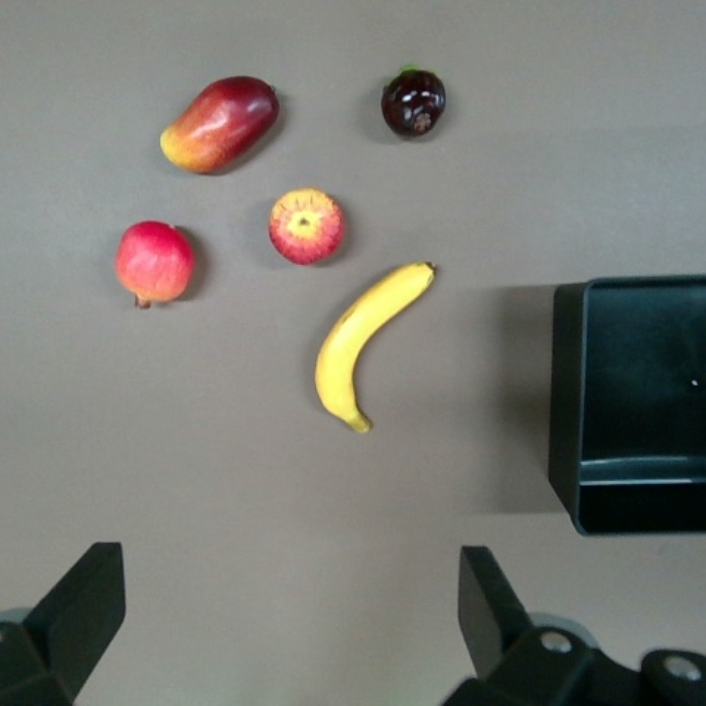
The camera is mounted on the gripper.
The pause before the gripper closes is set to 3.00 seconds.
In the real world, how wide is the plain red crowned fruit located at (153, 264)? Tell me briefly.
About 3.1 inches.
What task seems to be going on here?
It looks like a gripper is getting ready to pick up pieces of produce, perhaps to put them in the black bin.
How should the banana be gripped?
Close the jaws gently across its middle so the peel and flesh don't get bruised.
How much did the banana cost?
I can't tell the banana's price from a photo.
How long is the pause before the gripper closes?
The pause is 3.00 seconds.
